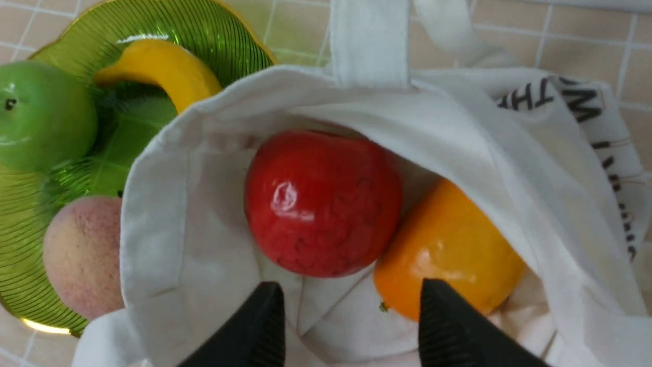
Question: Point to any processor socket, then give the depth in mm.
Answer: not in this picture

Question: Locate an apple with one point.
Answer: [322, 202]

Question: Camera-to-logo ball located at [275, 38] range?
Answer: logo ball not visible

